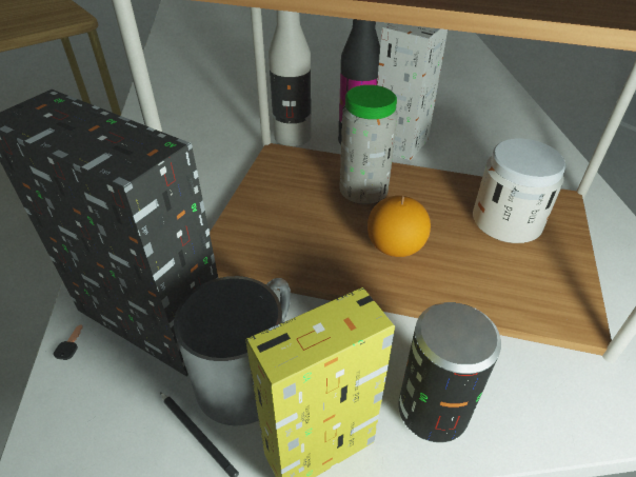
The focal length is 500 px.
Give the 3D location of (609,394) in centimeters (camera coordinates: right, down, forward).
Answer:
(28.2, 15.1, 47.1)

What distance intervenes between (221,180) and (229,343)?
0.954 feet

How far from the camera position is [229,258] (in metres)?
0.588

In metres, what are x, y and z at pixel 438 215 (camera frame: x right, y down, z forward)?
(0.158, -0.031, 0.646)

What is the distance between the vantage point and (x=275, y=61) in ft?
2.289

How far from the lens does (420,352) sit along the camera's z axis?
1.223 feet

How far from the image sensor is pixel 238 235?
61.7cm

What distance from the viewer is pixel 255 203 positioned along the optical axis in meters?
0.662

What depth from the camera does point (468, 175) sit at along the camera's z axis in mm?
711

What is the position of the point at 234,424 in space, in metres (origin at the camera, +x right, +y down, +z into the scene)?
(-0.075, 0.168, 0.450)

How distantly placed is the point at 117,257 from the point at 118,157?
0.090m

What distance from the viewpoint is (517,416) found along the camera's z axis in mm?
456

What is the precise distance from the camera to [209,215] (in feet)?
2.176

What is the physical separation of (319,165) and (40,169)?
1.338ft

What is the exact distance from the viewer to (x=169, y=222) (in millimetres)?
381
